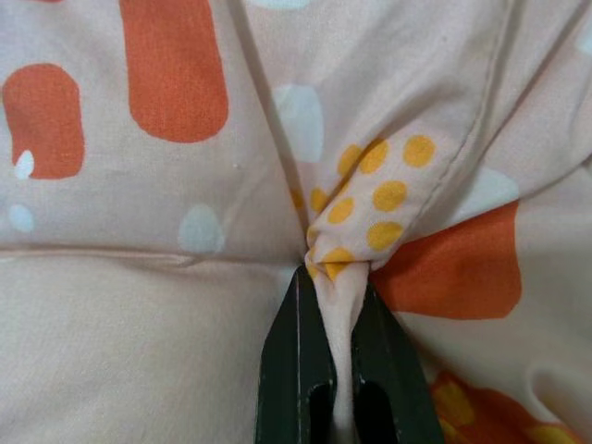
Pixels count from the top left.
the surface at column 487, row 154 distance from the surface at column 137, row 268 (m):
0.080
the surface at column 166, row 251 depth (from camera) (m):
0.084
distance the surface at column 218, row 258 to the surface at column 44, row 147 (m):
0.047
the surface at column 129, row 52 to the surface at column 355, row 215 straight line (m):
0.058
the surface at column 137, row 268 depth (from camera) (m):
0.083
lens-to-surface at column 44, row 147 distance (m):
0.085
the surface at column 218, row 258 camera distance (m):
0.087
